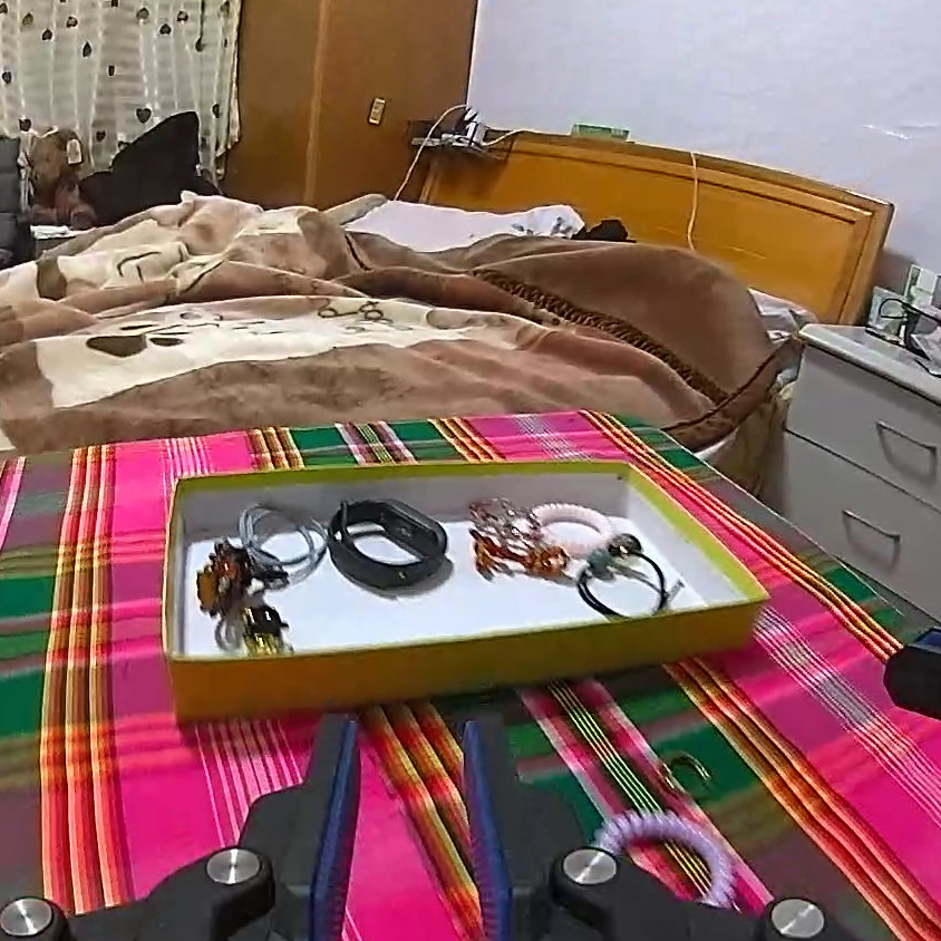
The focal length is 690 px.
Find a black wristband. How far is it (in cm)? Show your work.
Location: (410, 529)
Opposite edges: (327, 545), (447, 545)
Size in the image = 447 - 327 = 120 px
Physical size: about 6.2 cm
Depth = focal length * physical size / size in the image = 690 * 6.2 / 120 = 35.6 cm
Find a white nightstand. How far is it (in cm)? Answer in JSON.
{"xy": [900, 468], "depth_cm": 79.7}
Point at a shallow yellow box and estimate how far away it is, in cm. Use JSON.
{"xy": [404, 660], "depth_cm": 26.3}
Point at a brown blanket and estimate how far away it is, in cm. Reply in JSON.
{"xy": [205, 308], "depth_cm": 101.3}
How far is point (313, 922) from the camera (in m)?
0.07
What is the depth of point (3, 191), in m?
1.83
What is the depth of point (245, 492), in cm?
37.0
